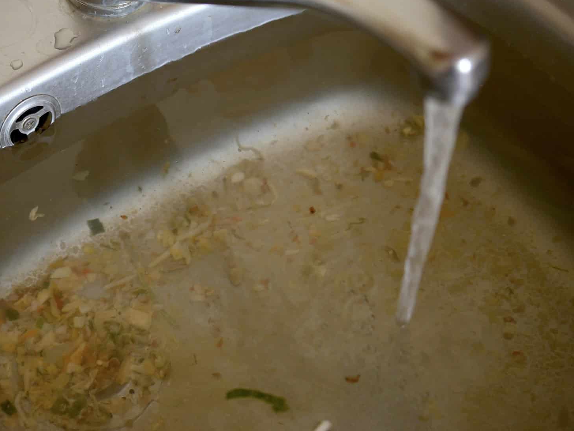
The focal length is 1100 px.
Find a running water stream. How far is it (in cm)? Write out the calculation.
Location: (428, 194)
Edge pixels: (403, 322), (446, 103)
Apparent size = sqrt((446 - 403)^2 + (322 - 103)^2) = 223 px
Actual size: about 11.0 cm
Distance = focal length * actual size / apparent size = 1100 * 11.0 / 223 = 54.3 cm
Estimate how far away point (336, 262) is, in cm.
75.0
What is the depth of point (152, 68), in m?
0.710
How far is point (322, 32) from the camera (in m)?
0.769
